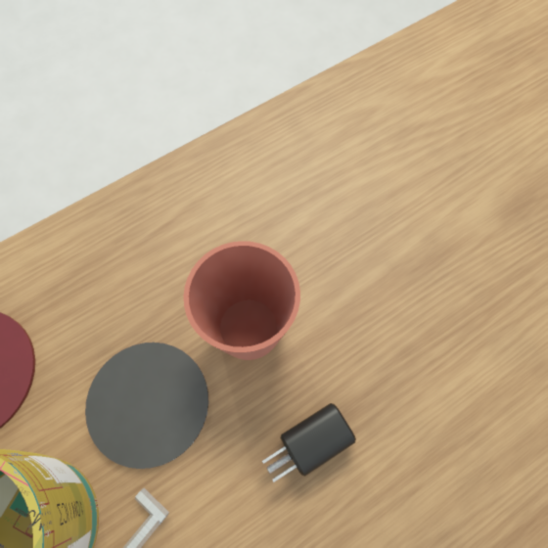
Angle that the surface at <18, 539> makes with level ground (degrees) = 0
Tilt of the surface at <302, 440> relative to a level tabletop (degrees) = 1
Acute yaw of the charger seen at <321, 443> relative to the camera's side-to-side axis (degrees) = 31
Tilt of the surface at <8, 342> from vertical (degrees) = 90
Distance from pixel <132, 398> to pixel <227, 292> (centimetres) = 10.1
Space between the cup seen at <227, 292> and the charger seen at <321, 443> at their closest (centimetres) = 5.1
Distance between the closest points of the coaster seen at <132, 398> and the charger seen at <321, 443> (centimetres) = 4.9
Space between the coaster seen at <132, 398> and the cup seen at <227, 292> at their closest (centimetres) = 2.2
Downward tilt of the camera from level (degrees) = 69
